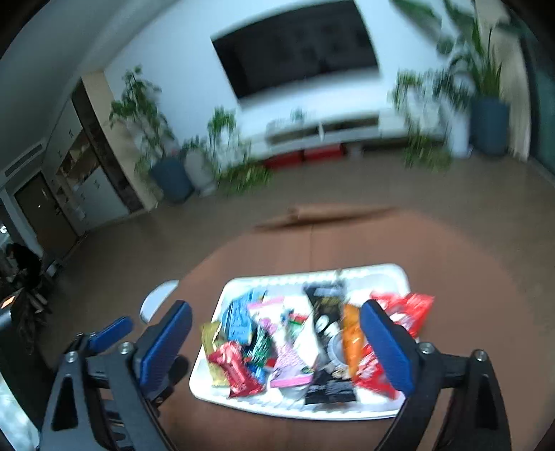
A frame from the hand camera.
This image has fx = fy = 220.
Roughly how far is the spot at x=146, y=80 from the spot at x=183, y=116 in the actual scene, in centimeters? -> 70.0 centimeters or so.
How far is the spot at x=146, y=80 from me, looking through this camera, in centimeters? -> Somewhere near 170.4 centimeters.
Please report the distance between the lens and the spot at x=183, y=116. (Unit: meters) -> Approximately 1.913 meters.
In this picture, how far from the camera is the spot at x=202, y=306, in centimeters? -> Roughly 34.6 centimeters.
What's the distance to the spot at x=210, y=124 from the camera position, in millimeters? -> Roughly 1797 millimeters.
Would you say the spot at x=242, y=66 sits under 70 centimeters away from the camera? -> no
